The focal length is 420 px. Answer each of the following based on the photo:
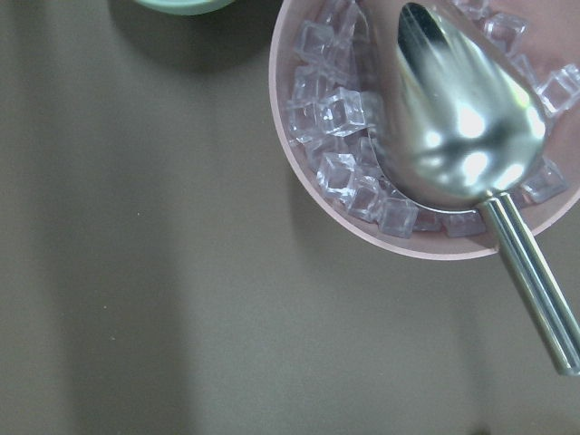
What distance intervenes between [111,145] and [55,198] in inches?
2.28

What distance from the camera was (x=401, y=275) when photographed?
13.08 inches

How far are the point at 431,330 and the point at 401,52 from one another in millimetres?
215

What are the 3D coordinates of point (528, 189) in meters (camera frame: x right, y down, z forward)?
(0.145, -0.016, 0.256)

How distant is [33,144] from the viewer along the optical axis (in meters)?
0.311

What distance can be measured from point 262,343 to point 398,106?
203 millimetres

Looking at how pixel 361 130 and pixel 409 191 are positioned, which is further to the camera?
pixel 361 130

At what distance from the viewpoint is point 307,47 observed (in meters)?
0.261

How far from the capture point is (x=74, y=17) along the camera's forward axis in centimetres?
30.8

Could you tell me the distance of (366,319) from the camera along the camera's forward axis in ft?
1.091

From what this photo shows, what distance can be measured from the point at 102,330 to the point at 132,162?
13.1 centimetres

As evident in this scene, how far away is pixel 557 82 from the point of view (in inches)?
9.83

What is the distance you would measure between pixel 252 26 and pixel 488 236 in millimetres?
223

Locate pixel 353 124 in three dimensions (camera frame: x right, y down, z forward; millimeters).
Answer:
(39, -56, 258)

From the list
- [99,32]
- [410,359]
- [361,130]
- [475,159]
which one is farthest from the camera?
[410,359]

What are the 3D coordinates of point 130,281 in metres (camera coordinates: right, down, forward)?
(-0.123, 0.050, 0.321)

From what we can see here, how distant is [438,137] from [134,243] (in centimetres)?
22.8

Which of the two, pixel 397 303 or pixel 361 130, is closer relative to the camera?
pixel 361 130

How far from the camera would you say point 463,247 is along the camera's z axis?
24.2 centimetres

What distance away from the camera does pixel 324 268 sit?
1.077 ft

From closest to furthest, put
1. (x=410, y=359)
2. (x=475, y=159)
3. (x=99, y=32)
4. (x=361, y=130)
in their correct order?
(x=475, y=159) < (x=361, y=130) < (x=99, y=32) < (x=410, y=359)

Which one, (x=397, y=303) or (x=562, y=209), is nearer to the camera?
(x=562, y=209)

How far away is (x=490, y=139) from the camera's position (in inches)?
8.74
